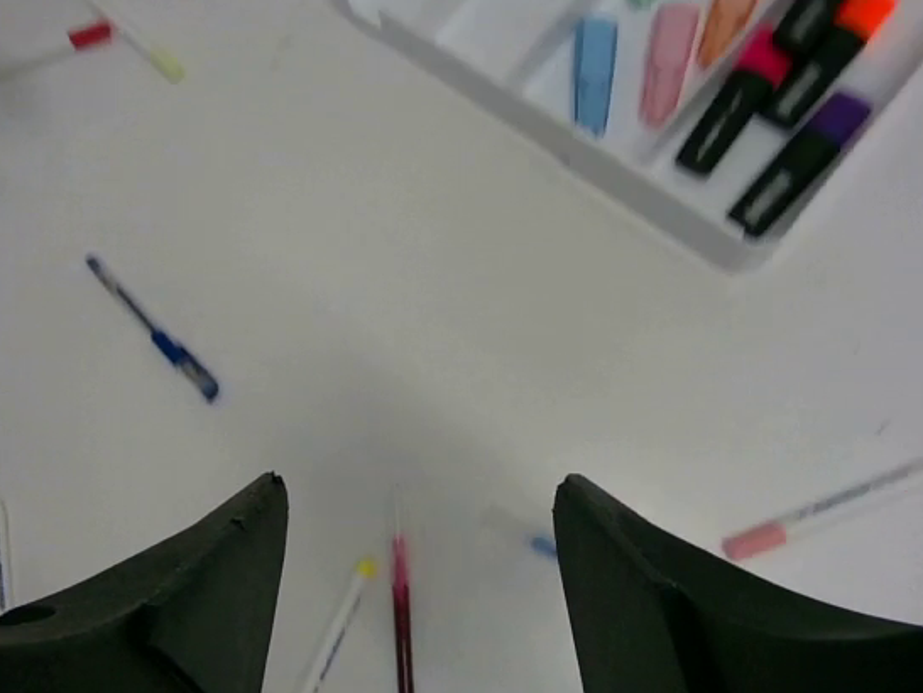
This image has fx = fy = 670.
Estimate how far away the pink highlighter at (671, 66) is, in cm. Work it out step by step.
Physical size ≈ 2.7 cm
Opposite edges: (645, 61), (687, 69)
Apparent size = √((687 - 645)² + (69 - 61)²) = 43 px
Depth = focal length × physical size / apparent size = 670 × 2.7 / 43 = 42.1 cm
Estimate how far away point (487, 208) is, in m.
0.436
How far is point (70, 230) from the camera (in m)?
0.489
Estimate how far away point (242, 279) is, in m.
0.456
